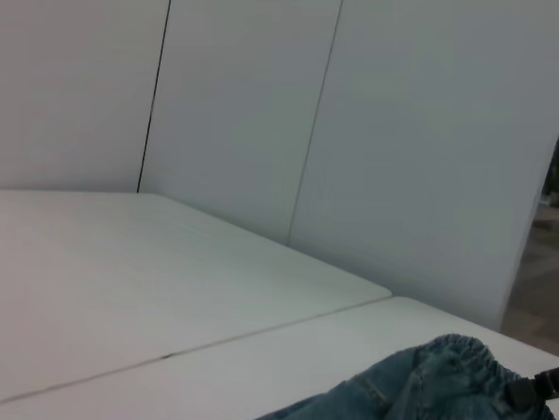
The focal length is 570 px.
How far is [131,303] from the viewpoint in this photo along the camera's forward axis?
60.8 cm

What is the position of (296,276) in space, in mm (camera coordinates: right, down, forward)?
(26, 98, 845)

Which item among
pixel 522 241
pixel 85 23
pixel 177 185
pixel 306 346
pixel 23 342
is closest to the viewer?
pixel 23 342

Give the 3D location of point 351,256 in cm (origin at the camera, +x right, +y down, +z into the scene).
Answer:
(12.2, 7.9, 97.5)

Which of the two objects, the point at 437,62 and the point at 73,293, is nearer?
the point at 73,293

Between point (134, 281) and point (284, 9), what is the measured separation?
0.602 m

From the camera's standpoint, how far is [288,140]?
1.040 meters

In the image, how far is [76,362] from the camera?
462 millimetres

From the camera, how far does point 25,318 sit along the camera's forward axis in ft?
1.697

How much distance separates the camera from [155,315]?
58.8 cm

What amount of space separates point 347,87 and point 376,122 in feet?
0.267

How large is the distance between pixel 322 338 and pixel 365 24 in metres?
0.563

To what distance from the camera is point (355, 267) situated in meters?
0.970

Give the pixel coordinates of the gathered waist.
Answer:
[460, 362]

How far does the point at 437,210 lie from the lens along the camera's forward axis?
897mm

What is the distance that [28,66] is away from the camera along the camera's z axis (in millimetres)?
941

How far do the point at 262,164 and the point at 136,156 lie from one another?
28.8cm

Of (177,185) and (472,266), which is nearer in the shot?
(472,266)
